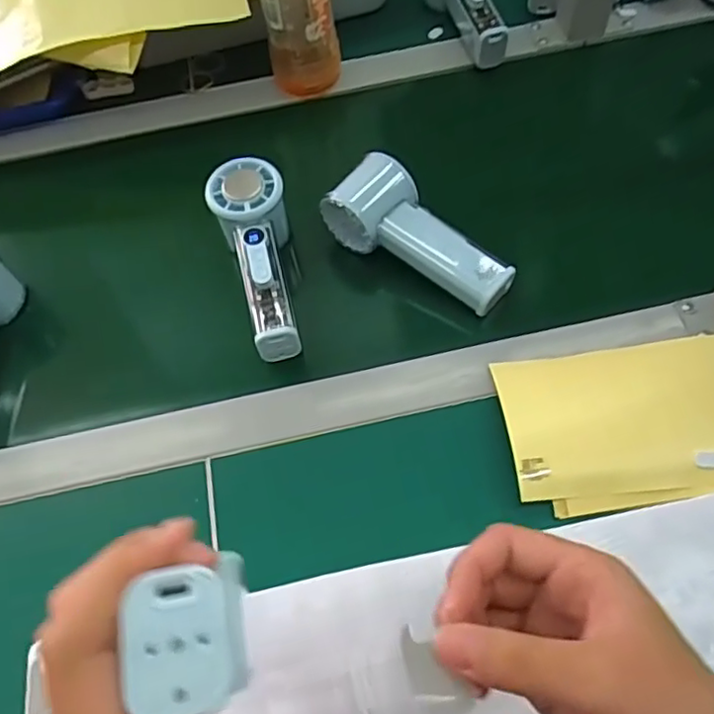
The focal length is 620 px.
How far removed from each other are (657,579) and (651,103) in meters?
0.585

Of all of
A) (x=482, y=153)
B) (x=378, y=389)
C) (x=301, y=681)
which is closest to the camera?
(x=301, y=681)

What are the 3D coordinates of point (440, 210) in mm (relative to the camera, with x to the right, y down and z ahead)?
(130, -228, 970)

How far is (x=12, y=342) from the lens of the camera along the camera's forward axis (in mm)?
498

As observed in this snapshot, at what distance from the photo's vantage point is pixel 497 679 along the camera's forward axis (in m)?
0.217

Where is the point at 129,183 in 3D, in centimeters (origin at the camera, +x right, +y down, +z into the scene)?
(-34.4, -26.2, 94.3)

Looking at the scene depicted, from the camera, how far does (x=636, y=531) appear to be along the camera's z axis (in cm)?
36.0

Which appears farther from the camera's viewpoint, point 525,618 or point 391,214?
point 391,214

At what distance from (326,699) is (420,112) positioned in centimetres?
80.9

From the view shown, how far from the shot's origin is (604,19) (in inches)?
22.95

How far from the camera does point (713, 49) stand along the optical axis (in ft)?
2.152

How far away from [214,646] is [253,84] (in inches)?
21.74

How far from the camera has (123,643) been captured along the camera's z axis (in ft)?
0.568

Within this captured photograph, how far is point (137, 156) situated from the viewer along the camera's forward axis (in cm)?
91.6

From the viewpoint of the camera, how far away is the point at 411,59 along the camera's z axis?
0.618 metres

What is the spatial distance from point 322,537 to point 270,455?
69mm

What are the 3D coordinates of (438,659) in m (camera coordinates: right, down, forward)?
(0.029, 0.109, 0.225)

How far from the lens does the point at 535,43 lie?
0.609 m

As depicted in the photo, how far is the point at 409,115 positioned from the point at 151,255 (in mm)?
480

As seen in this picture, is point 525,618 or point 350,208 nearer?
point 525,618

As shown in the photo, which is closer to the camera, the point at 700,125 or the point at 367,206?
the point at 367,206

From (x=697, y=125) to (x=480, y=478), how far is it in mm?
529

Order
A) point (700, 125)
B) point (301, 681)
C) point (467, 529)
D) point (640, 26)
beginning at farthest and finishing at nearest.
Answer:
point (700, 125), point (640, 26), point (467, 529), point (301, 681)
